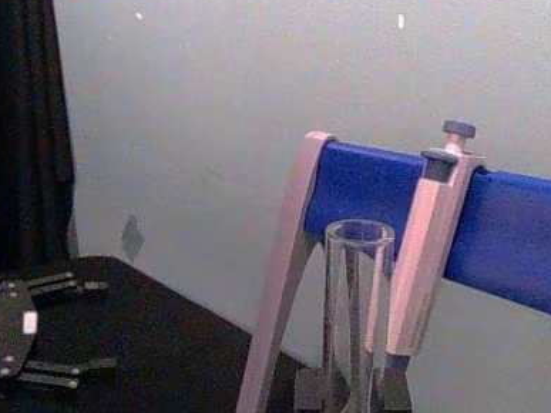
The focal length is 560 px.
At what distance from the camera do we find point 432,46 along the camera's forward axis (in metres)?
0.45

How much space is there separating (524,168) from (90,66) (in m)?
0.70

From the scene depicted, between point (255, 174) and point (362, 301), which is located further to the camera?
point (255, 174)

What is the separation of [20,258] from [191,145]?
454mm

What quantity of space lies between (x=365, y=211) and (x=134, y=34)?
1.773 feet

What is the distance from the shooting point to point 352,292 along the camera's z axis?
128 mm

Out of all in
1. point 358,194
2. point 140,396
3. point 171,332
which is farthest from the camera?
point 171,332

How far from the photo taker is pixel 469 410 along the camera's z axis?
0.47 meters

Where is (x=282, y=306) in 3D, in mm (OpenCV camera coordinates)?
(6, 73, 410)

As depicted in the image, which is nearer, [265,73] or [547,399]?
[547,399]

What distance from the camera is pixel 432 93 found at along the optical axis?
456mm

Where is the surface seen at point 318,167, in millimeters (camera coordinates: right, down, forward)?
(31, -28, 406)

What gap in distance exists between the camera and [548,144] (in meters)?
0.39

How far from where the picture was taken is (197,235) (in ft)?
2.46

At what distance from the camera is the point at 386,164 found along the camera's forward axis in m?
0.36

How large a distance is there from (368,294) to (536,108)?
0.33m

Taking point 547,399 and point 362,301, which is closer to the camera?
point 362,301

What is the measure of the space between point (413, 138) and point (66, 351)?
0.44 m

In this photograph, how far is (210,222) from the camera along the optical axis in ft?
2.38

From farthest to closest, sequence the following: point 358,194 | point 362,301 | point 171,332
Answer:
point 171,332 > point 358,194 > point 362,301

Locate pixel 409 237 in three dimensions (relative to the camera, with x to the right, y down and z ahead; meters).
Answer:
(0.075, 0.017, 0.309)

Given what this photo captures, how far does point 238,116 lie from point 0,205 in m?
0.55

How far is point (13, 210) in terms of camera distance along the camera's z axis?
3.211ft
